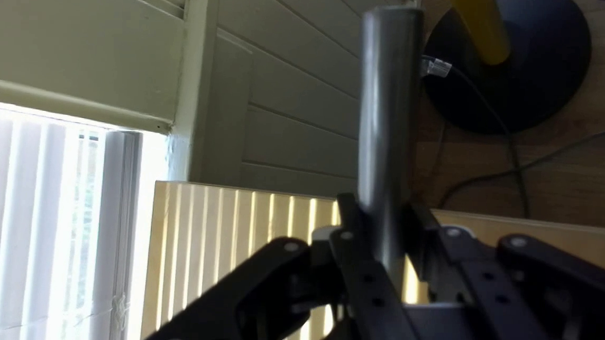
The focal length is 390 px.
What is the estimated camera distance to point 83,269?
37.1 centimetres

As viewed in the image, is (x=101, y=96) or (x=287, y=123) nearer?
(x=101, y=96)

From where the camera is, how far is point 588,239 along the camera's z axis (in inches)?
7.19

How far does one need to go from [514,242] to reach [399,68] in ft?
0.221

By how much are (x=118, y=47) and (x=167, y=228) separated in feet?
0.587

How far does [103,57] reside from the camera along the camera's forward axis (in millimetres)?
362

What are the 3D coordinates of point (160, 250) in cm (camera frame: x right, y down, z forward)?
(-13.4, 7.6, 36.8)

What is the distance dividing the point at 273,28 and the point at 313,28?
0.363 feet

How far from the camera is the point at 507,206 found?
0.860 meters

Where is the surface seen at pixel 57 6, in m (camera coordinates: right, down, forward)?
(-0.204, -0.137, 0.329)

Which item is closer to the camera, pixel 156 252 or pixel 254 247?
pixel 254 247

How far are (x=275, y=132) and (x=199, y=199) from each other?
273mm

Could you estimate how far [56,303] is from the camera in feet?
1.166

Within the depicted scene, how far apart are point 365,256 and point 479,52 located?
0.822 metres

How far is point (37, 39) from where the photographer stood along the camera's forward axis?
1.044ft

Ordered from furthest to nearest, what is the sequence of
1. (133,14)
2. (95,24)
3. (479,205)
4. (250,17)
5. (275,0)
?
(479,205) > (275,0) > (250,17) > (133,14) > (95,24)

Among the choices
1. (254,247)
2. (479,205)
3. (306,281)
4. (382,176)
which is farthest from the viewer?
(479,205)

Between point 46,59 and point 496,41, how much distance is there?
0.745 metres

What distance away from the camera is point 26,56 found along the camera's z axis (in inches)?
12.30

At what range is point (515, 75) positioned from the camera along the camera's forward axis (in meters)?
0.835

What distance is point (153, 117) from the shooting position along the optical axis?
0.408m

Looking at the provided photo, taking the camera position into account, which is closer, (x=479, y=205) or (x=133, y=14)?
(x=133, y=14)

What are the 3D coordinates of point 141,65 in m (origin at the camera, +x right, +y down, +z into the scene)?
(-0.162, -0.106, 0.394)
